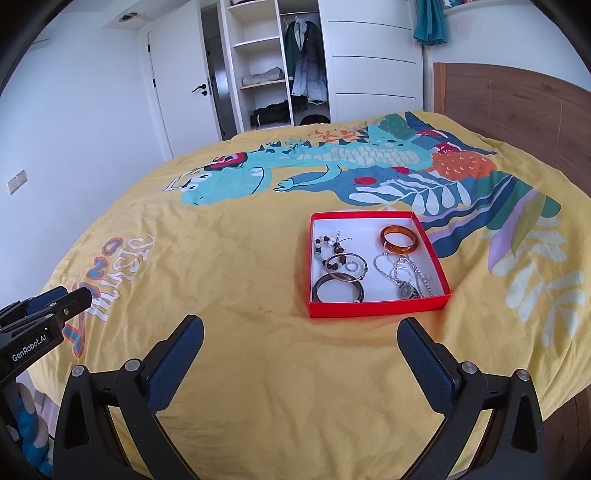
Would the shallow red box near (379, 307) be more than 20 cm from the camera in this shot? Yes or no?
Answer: yes
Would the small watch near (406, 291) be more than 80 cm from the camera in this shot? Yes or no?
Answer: no
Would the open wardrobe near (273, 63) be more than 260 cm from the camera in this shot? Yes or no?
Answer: no
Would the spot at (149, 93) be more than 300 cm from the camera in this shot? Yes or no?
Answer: no
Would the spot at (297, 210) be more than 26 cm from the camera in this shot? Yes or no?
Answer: yes
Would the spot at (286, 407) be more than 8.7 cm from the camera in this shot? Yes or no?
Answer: yes
